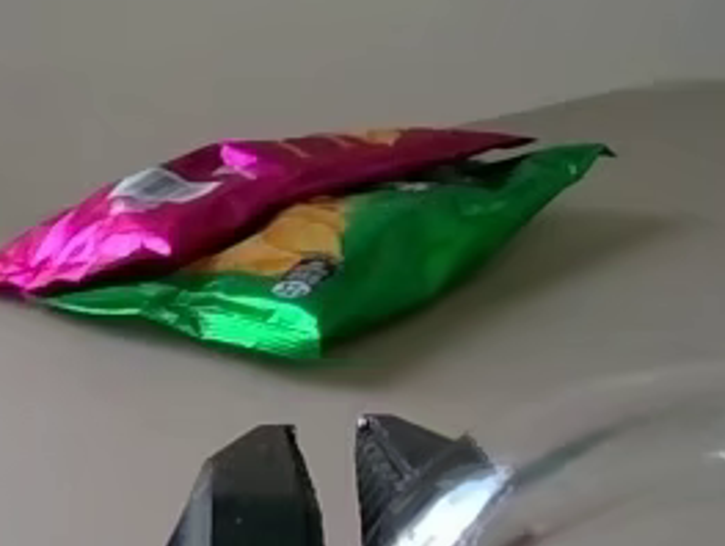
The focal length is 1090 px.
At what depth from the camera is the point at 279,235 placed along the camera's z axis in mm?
367

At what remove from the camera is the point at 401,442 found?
0.090m

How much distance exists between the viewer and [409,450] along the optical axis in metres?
0.086

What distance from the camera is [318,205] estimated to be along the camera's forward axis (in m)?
0.384

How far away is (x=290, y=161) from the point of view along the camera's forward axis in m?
0.403

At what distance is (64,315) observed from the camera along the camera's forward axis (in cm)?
37.7

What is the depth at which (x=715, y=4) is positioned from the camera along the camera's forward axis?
921 millimetres

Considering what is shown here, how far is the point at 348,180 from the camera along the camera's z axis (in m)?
0.403

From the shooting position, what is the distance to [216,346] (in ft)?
1.105
